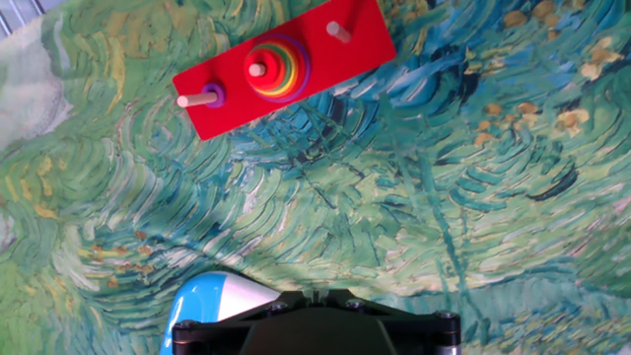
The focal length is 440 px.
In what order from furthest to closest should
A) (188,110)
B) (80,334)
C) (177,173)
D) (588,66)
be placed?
(80,334) → (177,173) → (188,110) → (588,66)

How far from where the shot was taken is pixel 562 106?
34.2 centimetres

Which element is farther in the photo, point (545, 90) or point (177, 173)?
point (177, 173)

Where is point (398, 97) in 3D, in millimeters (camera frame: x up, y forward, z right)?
(70, 360, 64)

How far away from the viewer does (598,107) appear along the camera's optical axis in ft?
1.11

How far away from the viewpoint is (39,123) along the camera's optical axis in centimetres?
42.4

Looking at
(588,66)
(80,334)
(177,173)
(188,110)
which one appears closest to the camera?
(588,66)

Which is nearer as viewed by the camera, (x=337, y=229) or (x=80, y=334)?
(x=337, y=229)

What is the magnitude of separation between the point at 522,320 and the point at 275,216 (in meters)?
0.24

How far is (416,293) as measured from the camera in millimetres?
400

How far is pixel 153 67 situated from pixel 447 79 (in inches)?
9.83

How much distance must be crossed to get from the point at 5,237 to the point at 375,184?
15.25 inches

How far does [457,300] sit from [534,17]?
0.24 metres

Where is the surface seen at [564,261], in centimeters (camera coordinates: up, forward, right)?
(-6.5, 37.2, 20.4)

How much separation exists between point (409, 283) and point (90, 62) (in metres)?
0.35

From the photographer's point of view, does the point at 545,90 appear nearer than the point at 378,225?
Yes

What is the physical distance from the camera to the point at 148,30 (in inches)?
15.10

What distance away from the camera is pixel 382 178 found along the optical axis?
0.38m

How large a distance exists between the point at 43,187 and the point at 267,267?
0.773 ft

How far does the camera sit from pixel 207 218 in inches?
16.40

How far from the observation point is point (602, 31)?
0.32 metres

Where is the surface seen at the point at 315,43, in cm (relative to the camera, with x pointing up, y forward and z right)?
(11.0, 35.2, -0.3)

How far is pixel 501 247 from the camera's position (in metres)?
0.38
